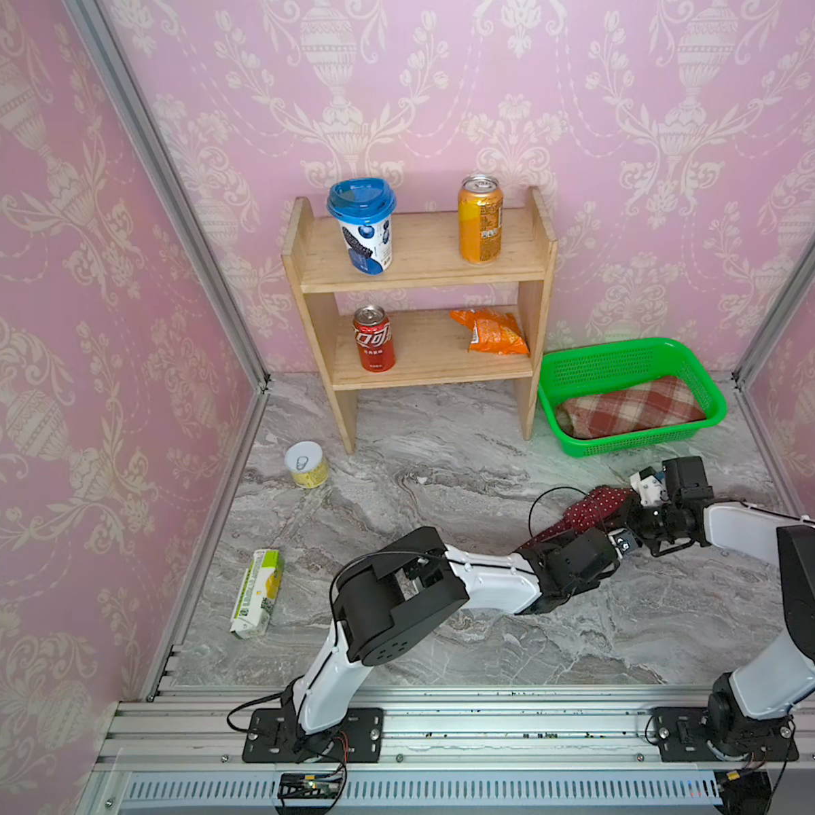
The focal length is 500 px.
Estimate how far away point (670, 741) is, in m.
0.743
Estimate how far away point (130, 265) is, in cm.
80.9
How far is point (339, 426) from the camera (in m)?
1.005
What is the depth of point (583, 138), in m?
0.839
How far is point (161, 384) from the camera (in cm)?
89.7
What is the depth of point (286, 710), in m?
0.657
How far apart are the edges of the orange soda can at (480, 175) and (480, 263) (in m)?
0.120
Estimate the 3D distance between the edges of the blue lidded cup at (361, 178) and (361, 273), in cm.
12.9
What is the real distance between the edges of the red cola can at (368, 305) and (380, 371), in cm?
12.1
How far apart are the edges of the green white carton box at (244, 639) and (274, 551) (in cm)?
14.6
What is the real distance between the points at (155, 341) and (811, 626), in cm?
102.2
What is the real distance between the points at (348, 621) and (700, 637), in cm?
62.2
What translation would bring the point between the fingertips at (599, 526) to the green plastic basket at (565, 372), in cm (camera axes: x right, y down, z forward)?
-2.4, -31.2, 22.5
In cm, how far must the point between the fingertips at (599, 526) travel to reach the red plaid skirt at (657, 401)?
31.3
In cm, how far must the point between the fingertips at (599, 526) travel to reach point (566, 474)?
14.2
